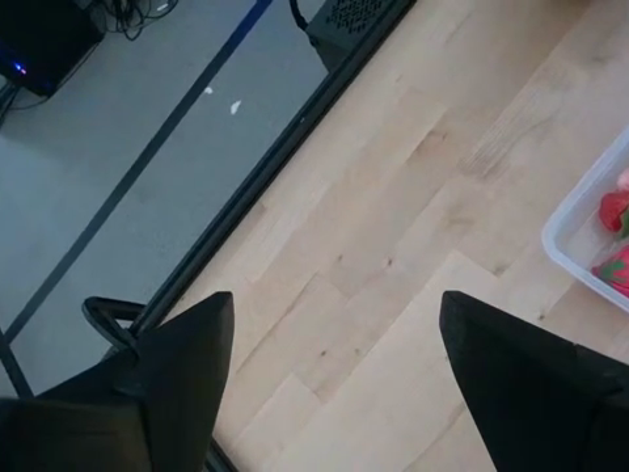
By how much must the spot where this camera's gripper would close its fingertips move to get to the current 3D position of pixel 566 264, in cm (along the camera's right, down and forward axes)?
(18.1, 0.1, 20.9)

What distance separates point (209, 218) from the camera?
1563 millimetres

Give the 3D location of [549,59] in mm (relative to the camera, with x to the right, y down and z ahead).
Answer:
(226, -169, 412)

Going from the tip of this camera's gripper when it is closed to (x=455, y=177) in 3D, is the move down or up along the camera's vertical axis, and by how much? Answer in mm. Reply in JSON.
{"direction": "up", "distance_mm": 77}

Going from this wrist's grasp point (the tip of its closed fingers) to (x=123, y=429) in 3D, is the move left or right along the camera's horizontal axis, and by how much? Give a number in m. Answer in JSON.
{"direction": "left", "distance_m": 0.032}

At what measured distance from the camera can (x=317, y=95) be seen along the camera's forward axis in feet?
1.570

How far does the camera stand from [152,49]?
6.317ft

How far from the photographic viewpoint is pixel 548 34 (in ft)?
1.372

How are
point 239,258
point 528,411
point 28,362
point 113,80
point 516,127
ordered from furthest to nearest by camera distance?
1. point 113,80
2. point 28,362
3. point 239,258
4. point 516,127
5. point 528,411

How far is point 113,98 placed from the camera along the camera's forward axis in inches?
76.56

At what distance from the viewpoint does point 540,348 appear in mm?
74

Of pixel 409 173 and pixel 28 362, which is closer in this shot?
pixel 409 173

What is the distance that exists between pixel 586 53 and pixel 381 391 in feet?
1.209

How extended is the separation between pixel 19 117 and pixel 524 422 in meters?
2.760

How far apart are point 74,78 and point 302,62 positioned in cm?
129.5

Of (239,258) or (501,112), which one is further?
(239,258)

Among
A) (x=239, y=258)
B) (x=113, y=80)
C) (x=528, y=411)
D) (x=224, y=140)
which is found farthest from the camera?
(x=113, y=80)

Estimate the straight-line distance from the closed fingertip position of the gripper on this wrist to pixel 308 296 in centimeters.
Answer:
33.4

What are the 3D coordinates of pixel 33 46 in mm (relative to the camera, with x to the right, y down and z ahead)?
(-1348, -908, 1982)

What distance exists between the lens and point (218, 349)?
0.091m

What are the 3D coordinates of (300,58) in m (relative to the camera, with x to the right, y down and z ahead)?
(-0.052, -0.661, 1.581)

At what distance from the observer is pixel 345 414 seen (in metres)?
0.398

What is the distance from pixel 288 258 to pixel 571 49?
34.3 centimetres

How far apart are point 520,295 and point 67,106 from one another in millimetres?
2311

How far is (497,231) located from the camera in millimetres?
391

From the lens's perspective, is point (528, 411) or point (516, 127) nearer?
point (528, 411)

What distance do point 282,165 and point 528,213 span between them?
10.16 inches
